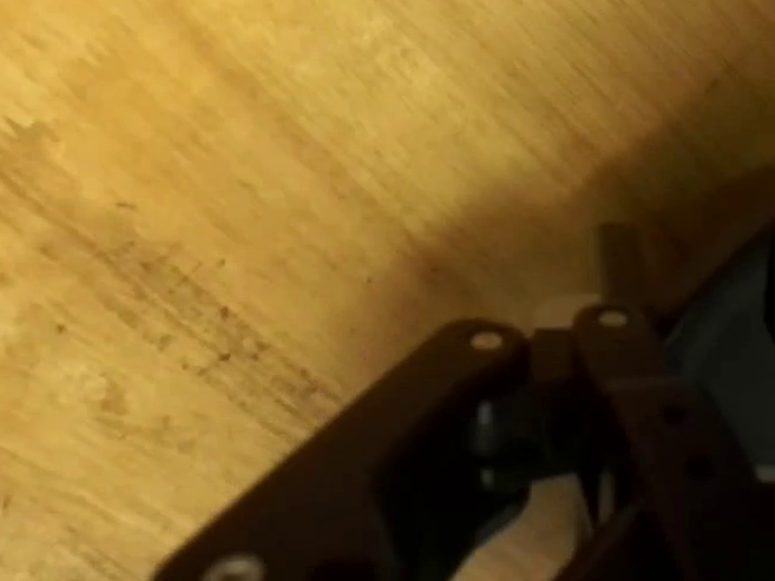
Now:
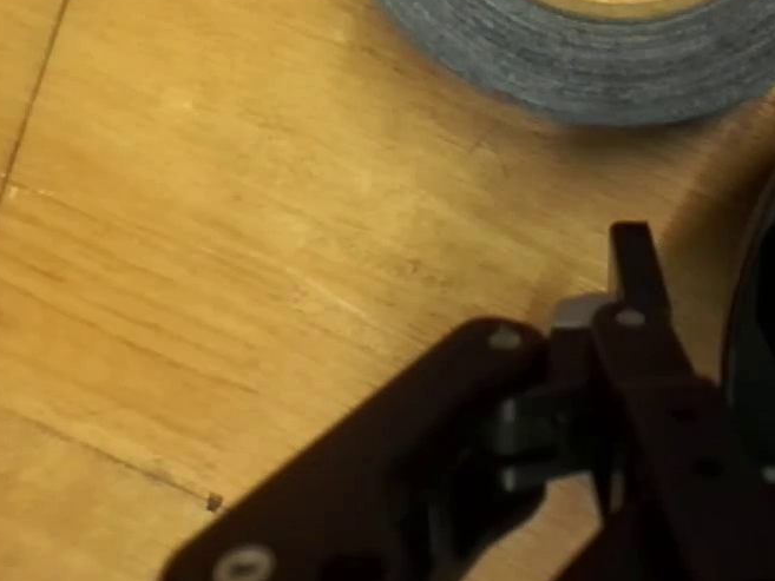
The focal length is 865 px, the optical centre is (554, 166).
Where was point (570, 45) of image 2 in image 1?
out of view
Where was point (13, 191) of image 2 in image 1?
out of view
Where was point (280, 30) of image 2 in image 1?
out of view
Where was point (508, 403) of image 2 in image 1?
on the gripper
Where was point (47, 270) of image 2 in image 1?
out of view
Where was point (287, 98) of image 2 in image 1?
out of view
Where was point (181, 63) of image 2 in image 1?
out of view
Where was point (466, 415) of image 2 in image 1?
on the gripper
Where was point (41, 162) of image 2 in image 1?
out of view
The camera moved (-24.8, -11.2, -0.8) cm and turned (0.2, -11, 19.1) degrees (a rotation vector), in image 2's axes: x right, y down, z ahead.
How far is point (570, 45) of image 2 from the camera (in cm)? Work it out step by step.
Same point in image 1: out of view, so can't triangulate
Estimated depth ≈ 18.3 cm
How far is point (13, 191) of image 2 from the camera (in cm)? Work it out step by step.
Same point in image 1: out of view, so can't triangulate
Estimated depth ≈ 24.1 cm
